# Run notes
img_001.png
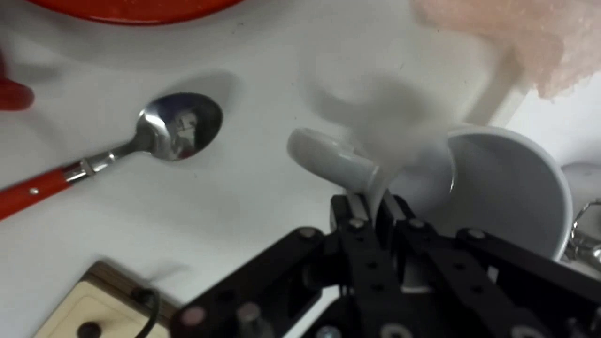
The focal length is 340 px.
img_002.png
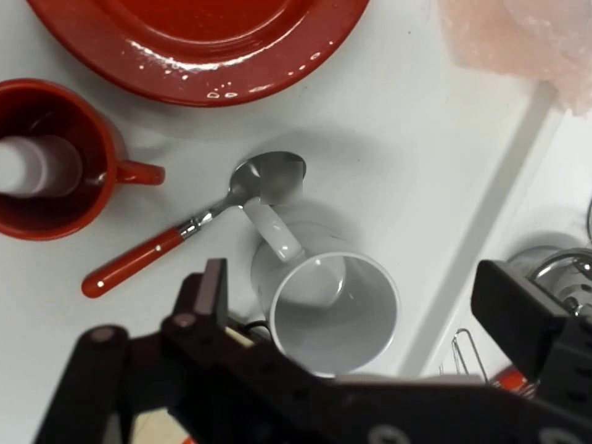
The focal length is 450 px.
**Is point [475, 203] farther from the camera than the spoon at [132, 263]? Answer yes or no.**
Yes.

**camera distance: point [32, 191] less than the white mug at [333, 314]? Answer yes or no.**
Yes.

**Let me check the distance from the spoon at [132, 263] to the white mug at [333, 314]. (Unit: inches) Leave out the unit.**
6.3

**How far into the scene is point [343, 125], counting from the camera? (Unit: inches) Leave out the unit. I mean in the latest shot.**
14.1

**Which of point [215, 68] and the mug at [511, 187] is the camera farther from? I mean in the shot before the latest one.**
point [215, 68]

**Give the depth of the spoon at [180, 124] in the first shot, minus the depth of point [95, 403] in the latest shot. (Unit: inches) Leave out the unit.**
4.9

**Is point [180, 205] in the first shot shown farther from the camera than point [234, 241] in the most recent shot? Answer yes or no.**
No.

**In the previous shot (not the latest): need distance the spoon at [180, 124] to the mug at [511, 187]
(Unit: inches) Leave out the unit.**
7.6

